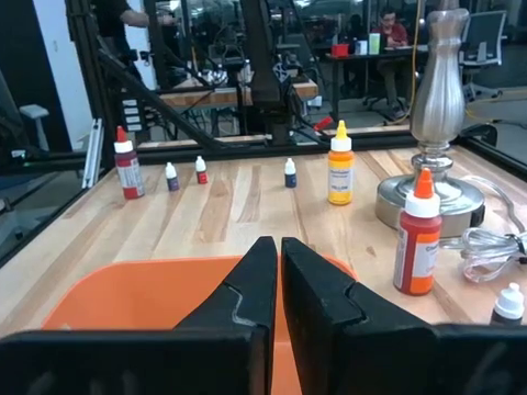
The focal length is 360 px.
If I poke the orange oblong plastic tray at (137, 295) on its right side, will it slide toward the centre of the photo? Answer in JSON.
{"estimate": "no"}

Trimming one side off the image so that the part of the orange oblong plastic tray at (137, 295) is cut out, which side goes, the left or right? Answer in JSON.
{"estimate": "left"}

